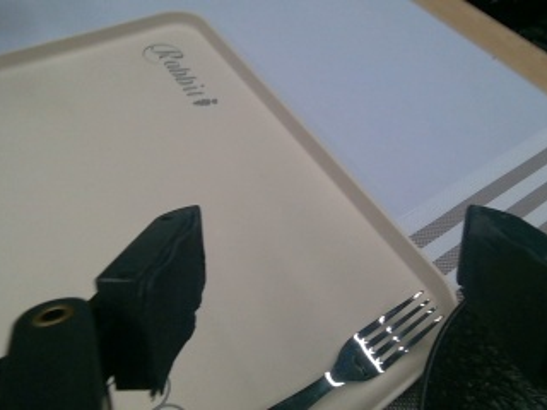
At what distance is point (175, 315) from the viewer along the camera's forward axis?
0.078 metres

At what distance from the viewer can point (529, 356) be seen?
6.6 cm

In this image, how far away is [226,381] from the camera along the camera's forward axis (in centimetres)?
19.7

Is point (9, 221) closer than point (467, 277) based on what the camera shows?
No

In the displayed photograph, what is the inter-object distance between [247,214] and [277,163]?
0.050m

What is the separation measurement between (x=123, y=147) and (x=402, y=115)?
0.229m

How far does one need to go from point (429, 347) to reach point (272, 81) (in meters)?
0.252

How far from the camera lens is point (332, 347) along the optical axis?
207 mm

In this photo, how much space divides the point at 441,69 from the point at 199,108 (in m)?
0.240

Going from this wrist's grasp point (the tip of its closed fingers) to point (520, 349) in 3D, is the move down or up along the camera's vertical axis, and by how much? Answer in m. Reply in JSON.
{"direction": "down", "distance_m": 0.022}

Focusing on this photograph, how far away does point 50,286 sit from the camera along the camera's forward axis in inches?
8.79

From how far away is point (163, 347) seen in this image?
0.073m

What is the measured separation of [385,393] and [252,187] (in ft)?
0.505

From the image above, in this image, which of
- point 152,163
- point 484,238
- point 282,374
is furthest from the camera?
point 152,163

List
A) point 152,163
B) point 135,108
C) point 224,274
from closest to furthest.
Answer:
point 224,274 < point 152,163 < point 135,108

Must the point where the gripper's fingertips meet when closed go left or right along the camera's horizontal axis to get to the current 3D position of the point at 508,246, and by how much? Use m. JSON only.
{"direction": "right", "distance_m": 0.031}

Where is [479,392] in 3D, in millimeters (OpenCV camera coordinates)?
(106, 96, 183)

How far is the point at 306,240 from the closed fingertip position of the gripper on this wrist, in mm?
133

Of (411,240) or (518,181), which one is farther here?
(518,181)

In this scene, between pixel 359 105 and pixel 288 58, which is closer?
pixel 359 105

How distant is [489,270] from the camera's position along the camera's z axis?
0.078m

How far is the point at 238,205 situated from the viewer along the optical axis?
0.258 metres

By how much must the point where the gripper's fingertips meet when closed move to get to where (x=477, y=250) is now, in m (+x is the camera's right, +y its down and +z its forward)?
(0.030, 0.004, -0.030)

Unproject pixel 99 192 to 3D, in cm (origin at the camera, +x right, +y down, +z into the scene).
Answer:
(-11.8, -0.9, 26.1)

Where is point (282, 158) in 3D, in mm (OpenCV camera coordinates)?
(8, -36, 281)

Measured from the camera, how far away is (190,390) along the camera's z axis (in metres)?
0.194

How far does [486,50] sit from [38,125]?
1.458 ft
